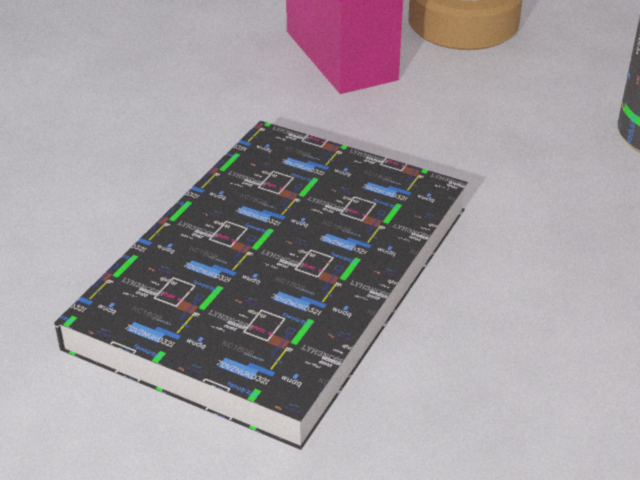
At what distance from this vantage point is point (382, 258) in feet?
2.064

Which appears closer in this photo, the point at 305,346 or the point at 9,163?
the point at 305,346

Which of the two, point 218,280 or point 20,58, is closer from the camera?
point 218,280

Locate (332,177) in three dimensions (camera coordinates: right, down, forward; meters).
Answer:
(0.008, -0.039, 0.689)

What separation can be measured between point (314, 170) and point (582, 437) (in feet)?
0.797

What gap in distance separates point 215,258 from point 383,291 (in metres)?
0.099

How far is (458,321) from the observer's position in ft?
2.039

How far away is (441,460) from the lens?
1.787 ft

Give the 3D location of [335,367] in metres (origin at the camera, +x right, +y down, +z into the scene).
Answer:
(0.008, 0.066, 0.563)

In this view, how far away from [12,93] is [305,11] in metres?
0.226

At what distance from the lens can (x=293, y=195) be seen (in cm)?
67.5

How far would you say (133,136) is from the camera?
764 millimetres

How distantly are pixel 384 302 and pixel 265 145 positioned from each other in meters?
0.162

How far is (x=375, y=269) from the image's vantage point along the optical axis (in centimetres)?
62.2

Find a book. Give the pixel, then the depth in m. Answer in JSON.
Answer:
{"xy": [267, 280], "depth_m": 0.614}

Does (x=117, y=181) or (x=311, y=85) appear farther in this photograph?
(x=311, y=85)

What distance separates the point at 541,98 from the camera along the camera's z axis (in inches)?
31.59

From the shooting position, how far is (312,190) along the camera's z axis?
2.227ft
